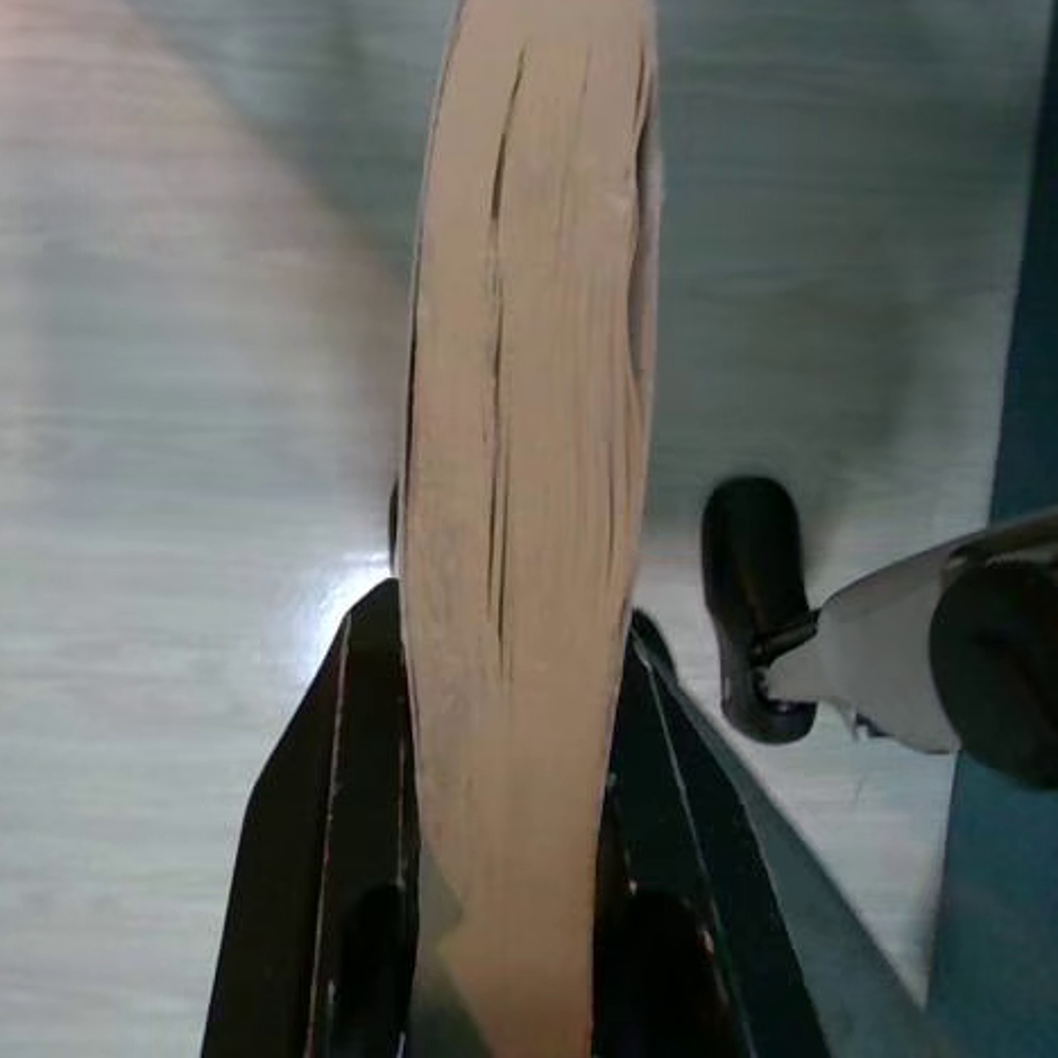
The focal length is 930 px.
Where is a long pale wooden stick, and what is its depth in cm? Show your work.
Pixel: (538, 218)
Opposite edges: (404, 504), (637, 519)
Apparent size = √((637 − 404)² + (519 − 504)²) = 233 px
Physical size ≈ 1.7 cm
Distance from the camera = focal length × physical size ÷ apparent size = 930 × 1.7 ÷ 233 = 6.8 cm
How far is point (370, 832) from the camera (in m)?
0.067
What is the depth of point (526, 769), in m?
0.067
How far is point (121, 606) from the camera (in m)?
0.610
